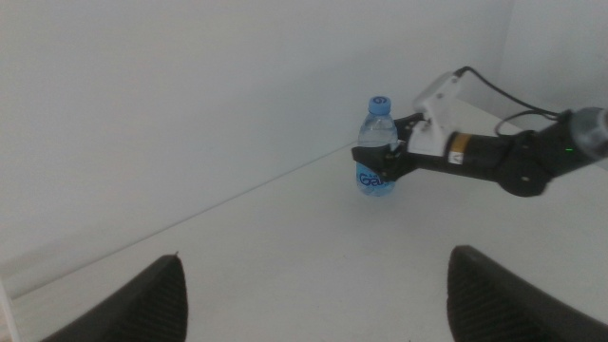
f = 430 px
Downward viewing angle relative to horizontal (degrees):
39 degrees
